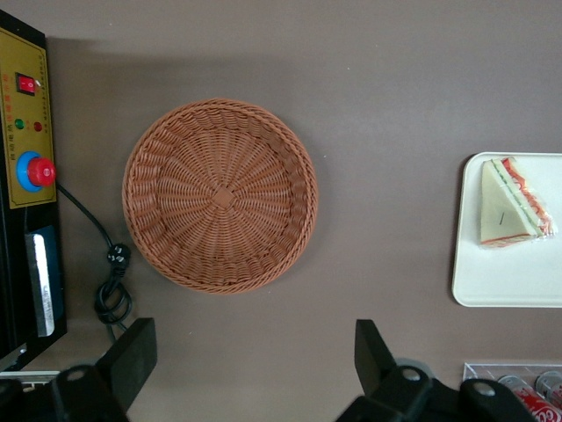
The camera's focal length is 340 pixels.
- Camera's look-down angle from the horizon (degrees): 82
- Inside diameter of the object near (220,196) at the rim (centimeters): 27.3
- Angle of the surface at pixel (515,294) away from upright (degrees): 89
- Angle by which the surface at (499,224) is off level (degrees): 82
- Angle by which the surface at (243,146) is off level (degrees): 2
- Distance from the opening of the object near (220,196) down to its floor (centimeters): 4.4
